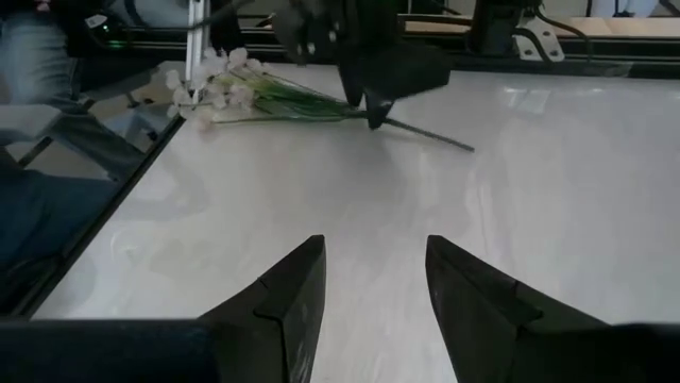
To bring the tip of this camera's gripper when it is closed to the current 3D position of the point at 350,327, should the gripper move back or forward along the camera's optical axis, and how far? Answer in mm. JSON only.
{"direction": "forward", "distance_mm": 134}

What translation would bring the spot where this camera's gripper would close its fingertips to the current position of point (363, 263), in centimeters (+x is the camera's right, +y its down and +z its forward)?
(0.5, 3.7, 16.7)

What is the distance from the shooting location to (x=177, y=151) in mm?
385

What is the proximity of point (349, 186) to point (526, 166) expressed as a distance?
174 mm

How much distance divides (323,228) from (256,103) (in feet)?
0.627

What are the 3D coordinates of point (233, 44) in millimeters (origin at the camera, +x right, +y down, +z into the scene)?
(-163, -217, 500)

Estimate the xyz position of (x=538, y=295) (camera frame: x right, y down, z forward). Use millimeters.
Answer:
(39, 21, 69)

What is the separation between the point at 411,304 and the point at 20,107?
78.5 cm

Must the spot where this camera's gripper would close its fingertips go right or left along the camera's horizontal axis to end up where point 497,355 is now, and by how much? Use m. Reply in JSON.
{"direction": "right", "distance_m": 0.019}

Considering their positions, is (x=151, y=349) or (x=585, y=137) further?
(x=585, y=137)

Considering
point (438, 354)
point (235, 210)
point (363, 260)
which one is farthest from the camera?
point (235, 210)

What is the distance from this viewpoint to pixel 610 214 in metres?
0.291

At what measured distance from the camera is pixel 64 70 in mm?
1003

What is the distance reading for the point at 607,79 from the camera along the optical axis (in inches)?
16.61

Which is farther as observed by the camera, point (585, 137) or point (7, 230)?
point (7, 230)

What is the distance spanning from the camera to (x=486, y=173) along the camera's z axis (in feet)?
1.088

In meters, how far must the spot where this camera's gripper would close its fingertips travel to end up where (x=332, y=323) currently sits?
0.157

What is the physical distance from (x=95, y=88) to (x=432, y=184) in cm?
145.6

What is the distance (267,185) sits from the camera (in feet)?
1.119

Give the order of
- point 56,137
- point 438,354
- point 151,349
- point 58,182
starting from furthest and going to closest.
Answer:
point 56,137 > point 58,182 > point 438,354 > point 151,349

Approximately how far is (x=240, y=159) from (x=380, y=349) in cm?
24.0

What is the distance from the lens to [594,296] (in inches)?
9.67

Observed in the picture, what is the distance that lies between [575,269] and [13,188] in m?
0.844

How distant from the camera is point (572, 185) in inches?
12.41

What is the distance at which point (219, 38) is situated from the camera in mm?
487

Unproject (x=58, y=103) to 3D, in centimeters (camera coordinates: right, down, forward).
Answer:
(-83.9, -26.2, 99.9)

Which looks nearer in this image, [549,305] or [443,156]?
[549,305]
